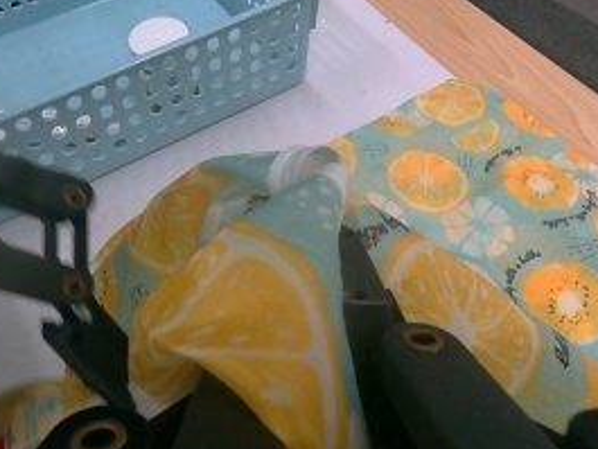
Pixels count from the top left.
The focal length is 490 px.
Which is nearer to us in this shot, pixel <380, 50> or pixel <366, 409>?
Pixel <366, 409>
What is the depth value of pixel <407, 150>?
13.3 inches
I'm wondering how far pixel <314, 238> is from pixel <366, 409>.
1.1 inches
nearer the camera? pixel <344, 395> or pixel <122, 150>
Pixel <344, 395>
